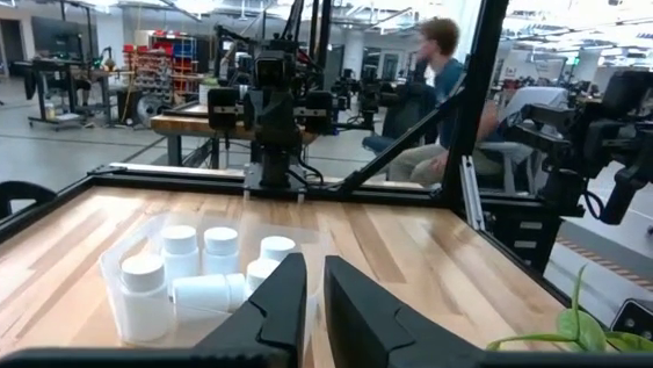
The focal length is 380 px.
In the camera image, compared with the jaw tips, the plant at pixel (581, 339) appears lower.
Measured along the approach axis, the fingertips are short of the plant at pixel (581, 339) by 21.4 cm.
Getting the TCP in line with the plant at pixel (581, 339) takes 29.1 cm to the right and 19.7 cm down.
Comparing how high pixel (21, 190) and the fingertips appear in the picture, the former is higher.
